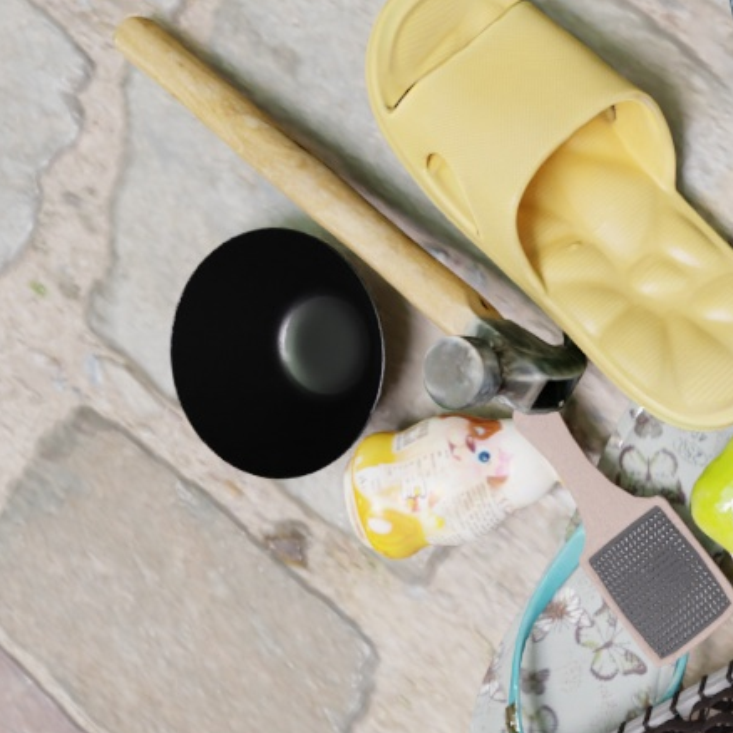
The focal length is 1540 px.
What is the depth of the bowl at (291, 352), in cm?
78.0
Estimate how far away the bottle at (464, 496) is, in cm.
74.1
